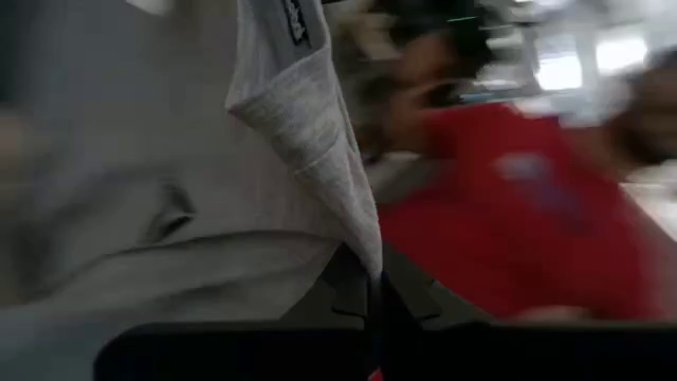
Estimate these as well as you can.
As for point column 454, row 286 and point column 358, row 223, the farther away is point column 454, row 286.
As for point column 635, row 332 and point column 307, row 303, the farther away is point column 307, row 303.
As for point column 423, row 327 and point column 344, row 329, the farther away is point column 423, row 327.
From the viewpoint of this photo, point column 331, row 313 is 6.1 centimeters away.
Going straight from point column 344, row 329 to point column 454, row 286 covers 52.5 centimeters.
